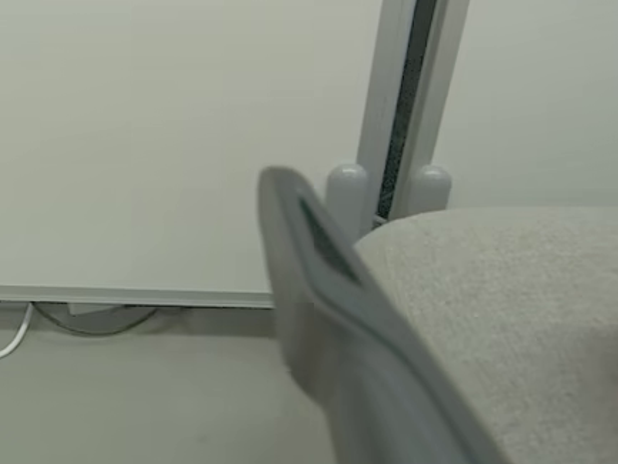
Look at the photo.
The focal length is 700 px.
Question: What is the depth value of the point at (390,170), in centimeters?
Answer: 75.8 centimeters

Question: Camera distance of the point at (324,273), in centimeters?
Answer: 8.7 centimeters

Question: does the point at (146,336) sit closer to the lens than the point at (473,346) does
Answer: nope

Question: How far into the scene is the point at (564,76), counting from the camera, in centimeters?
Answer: 71.4 centimeters

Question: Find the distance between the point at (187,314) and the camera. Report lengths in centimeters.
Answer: 86.3 centimeters

